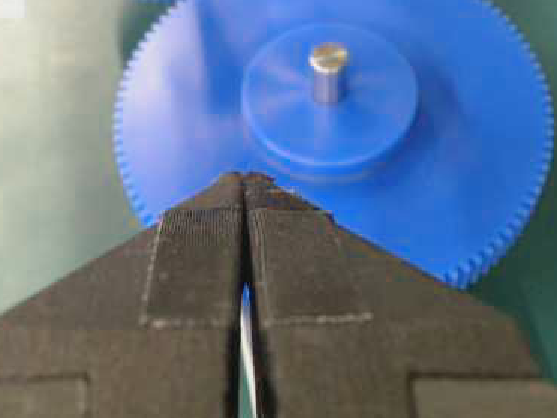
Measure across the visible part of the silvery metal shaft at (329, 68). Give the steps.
Real size: about 2.0 cm
Edge pixels: (329, 42), (329, 104)
Size in the image = 104 - 42 = 62 px
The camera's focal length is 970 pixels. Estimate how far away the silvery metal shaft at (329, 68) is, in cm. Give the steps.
Depth = focal length * real size / size in the image = 970 * 2.0 / 62 = 31.3 cm
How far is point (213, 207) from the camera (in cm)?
13.2
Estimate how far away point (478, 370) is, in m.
0.08
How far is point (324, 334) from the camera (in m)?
0.09
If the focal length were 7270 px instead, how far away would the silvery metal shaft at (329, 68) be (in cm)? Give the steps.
Depth = focal length * real size / size in the image = 7270 * 2.0 / 62 = 234.5 cm
